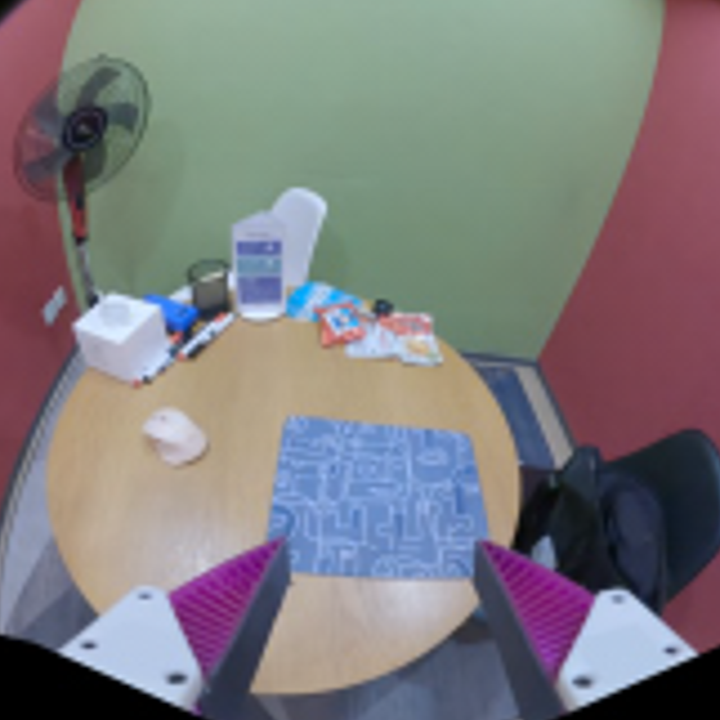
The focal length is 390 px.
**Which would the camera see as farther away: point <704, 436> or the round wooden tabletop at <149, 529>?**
point <704, 436>

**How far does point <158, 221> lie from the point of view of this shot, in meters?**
1.367

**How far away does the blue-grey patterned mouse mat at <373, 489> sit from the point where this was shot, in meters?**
0.523

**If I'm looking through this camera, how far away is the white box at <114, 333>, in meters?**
0.559

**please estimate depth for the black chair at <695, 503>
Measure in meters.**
0.550

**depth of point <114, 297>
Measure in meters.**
0.622

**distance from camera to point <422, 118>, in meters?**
1.197

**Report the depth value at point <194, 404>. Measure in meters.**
0.594

